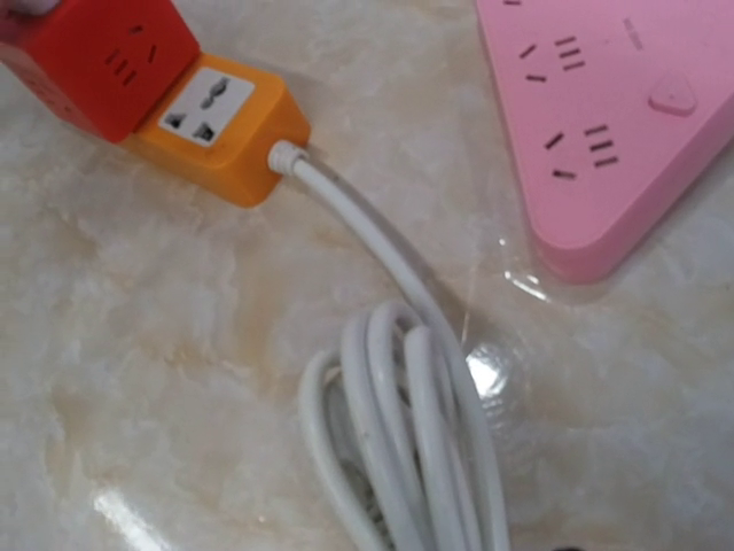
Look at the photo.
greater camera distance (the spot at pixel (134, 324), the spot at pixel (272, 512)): the spot at pixel (134, 324)
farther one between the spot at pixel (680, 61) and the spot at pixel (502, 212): the spot at pixel (502, 212)
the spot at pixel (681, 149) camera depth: 0.166 meters
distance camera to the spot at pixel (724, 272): 0.185 meters
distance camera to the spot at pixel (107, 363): 0.231 meters
